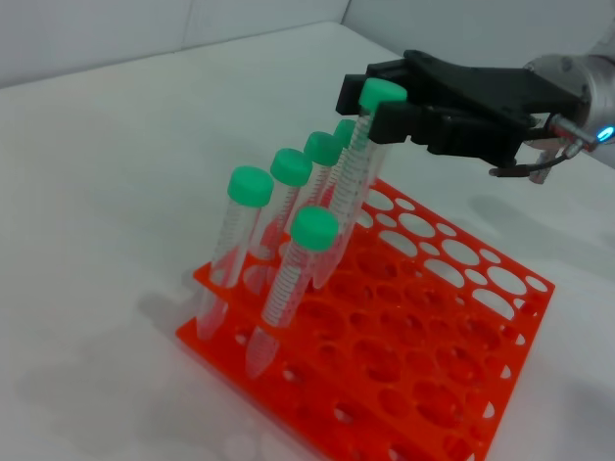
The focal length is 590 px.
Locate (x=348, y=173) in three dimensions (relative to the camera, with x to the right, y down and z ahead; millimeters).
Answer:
(21, -30, 313)

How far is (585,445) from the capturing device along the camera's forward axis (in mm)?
386

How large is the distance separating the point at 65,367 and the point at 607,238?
567mm

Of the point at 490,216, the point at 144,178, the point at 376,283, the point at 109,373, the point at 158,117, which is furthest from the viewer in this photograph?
the point at 490,216

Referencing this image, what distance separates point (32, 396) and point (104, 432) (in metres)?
0.038

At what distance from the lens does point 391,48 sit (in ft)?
3.106

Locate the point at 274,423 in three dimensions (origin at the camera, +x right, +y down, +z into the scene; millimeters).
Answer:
(-17, 103, 319)

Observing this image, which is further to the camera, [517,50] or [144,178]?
[517,50]

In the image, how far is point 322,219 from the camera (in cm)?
26.9

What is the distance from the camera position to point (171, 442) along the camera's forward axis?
29.0 cm

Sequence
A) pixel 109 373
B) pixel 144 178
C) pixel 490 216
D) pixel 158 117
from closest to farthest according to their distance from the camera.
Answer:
1. pixel 109 373
2. pixel 144 178
3. pixel 158 117
4. pixel 490 216

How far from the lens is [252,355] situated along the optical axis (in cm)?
31.8

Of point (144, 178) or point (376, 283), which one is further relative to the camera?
point (144, 178)

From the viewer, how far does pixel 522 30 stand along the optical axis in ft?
2.775

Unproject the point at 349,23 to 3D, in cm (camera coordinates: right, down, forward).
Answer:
(6.7, -33.3, 96.5)

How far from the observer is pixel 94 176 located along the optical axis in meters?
0.430

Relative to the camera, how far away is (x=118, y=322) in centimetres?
33.5

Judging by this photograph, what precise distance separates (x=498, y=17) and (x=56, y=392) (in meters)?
0.784

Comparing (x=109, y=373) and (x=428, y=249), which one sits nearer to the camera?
(x=109, y=373)

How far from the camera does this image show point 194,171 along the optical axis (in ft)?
1.574

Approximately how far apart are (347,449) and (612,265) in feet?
1.357

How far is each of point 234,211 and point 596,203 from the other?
580 mm

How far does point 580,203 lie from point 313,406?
50.6 centimetres
